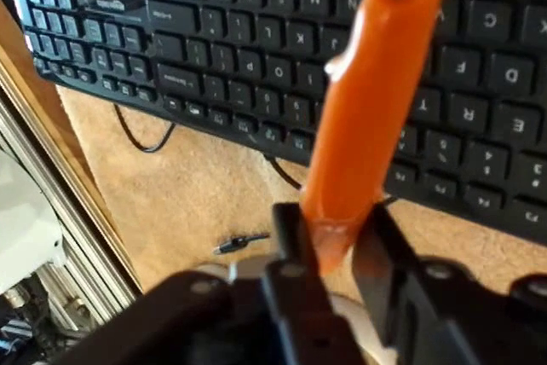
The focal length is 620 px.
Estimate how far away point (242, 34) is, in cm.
30.9
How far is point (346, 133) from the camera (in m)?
0.14
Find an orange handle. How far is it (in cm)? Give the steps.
Location: (375, 71)
Opposite edges: (328, 76), (410, 103)
Span in pixels = sqrt((410 - 328)**2 + (103 - 76)**2) = 86 px
True span ~ 1.8 cm
Distance from the camera = focal length * true span / span in pixels = 620 * 1.8 / 86 = 13.0 cm
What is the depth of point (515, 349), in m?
0.10
